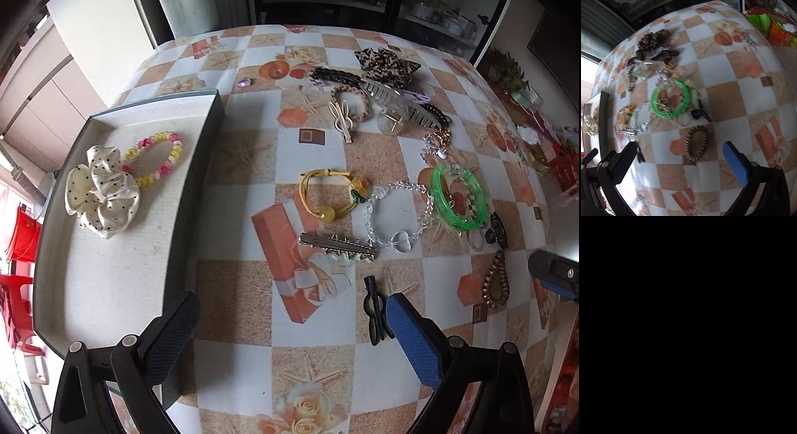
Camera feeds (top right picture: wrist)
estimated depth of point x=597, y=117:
27.7 centimetres
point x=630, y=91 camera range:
24.2 centimetres
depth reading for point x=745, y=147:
14.5 centimetres
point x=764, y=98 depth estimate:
14.5 centimetres
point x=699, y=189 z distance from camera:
15.0 centimetres
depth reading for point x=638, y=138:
21.0 centimetres
